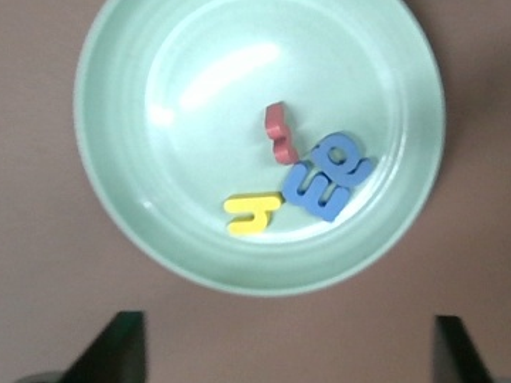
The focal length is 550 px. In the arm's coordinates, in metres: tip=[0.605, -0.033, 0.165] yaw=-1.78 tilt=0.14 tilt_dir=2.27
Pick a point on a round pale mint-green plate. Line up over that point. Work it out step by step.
Round pale mint-green plate: pixel (108, 23)
Going straight down, the gripper lands at: (331, 194)
Error right in the image ≈ -0.115 m
Error up in the image ≈ 0.098 m
Image right, in the arm's axes = (cos(yaw), sin(yaw)) = (cos(-1.78), sin(-1.78)) = (-0.208, -0.978)
Image up, in the arm's axes = (-sin(yaw), cos(yaw)) = (0.978, -0.208)
Move = error right × image right + error up × image up = -0.115 × (-0.208, -0.978) + 0.098 × (0.978, -0.208) = (0.120, 0.092) m
Target = tip + move = (0.605, -0.033) + (0.120, 0.092) = (0.725, 0.059) m
Distance to move = √(0.120² + 0.092²) = 0.151 m
Lined up already (within 0.02 m)? 0.151 ≥ 0.02, so no
